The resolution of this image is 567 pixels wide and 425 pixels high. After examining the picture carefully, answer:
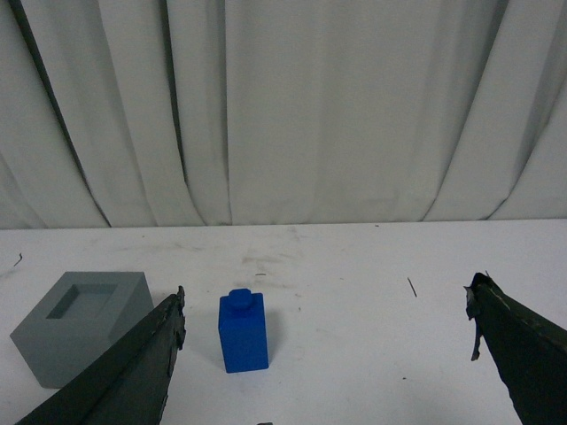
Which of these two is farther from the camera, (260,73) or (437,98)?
(437,98)

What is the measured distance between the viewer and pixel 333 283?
0.491 metres

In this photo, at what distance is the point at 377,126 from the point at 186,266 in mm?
350

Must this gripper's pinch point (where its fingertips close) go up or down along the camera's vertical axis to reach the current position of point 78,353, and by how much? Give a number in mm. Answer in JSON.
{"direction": "down", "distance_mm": 106}

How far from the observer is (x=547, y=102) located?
1.644 ft

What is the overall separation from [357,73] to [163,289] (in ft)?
1.291

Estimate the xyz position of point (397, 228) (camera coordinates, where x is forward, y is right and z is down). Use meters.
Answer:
(0.611, 0.197, 0.021)

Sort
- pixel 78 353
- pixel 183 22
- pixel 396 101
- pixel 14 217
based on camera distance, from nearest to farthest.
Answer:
1. pixel 78 353
2. pixel 183 22
3. pixel 396 101
4. pixel 14 217

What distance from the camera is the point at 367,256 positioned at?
0.544m

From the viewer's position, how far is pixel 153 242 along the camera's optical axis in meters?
0.585

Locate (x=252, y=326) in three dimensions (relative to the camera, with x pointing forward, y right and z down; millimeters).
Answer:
(337, -30, 105)

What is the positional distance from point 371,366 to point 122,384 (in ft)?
1.168

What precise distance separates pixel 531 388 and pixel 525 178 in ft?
1.992

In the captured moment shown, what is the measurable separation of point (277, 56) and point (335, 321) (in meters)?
0.340

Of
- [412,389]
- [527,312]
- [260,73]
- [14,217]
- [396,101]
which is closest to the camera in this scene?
[527,312]

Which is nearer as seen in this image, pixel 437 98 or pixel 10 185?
pixel 437 98

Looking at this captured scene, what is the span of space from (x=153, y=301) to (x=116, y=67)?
0.993 ft

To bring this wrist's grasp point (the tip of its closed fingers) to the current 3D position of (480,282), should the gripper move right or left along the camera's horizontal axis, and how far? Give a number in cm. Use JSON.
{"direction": "right", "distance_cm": 4.7}

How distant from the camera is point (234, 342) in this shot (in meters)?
0.346

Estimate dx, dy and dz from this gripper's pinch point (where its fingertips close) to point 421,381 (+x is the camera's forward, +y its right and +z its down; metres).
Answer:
(0.260, 0.134, 0.147)

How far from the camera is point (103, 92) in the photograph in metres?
0.473

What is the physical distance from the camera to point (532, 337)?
3.02 inches

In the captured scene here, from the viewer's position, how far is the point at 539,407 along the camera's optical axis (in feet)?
0.255

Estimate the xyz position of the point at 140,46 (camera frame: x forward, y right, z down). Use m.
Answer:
(0.424, -0.174, -0.207)

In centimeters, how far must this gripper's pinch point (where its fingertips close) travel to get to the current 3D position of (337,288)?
39.7

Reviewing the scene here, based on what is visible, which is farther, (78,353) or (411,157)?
(411,157)

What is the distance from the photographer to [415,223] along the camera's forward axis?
626mm
